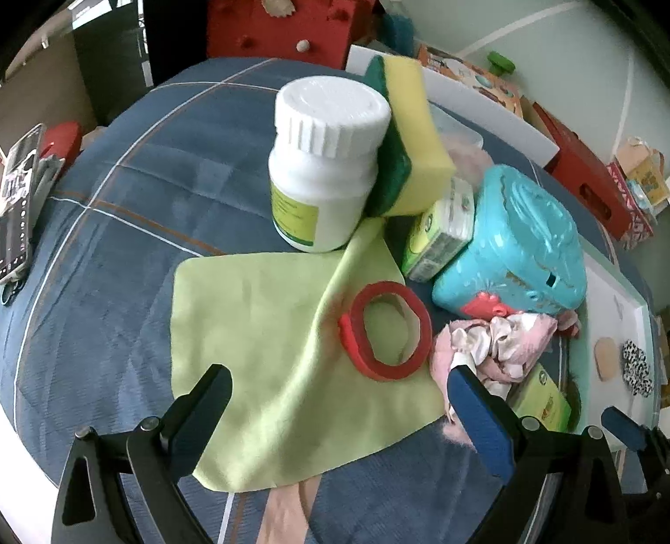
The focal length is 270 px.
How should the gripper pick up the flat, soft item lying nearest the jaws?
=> Pinch a raised fold of the fabric and lift it gently.
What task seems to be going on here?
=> Picking up or sorting household items
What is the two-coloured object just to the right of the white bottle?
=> A yellow and green sponge
How far off is the green cloth at 269,342 from whoever took this picture? In centimetres, please. Number only.
=> 14.5
How far is the surface at 520,285 to the green cloth at 269,342? In centimetres, please. Number only.
=> 13.8
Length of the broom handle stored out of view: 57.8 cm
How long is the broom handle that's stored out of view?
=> The broom handle is 57.8 cm long.
